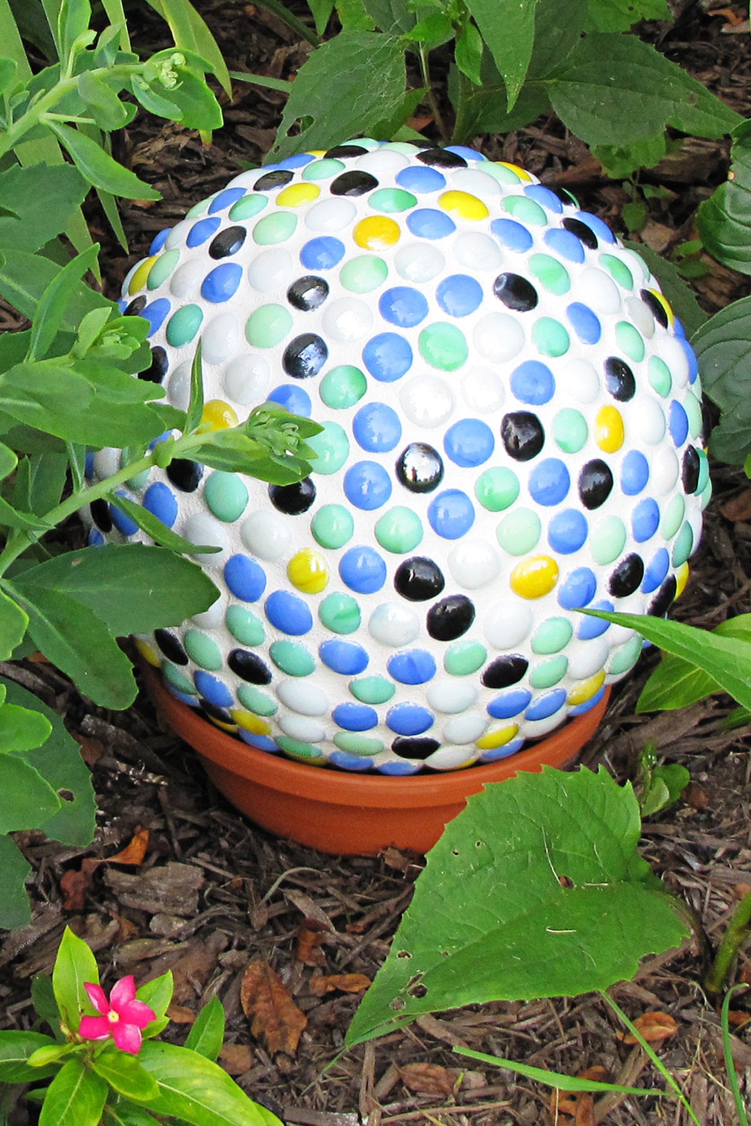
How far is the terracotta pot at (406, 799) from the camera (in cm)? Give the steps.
Edges: (147, 691), (606, 712)
Actual span ≈ 17.9 cm
Apparent span = √((606 − 147)² + (712 − 691)²) = 459 px
Focal length ≈ 2800 px
Distance from the camera = focal length × actual span / apparent span = 2800 × 17.9 / 459 = 109.2 cm
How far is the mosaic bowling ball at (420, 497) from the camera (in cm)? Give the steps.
Edges: (404, 142), (404, 777)
Actual span ≈ 23.0 cm
Apparent span = 777 − 142 = 635 px
Distance from the camera = focal length × actual span / apparent span = 2800 × 23.0 / 635 = 101.4 cm
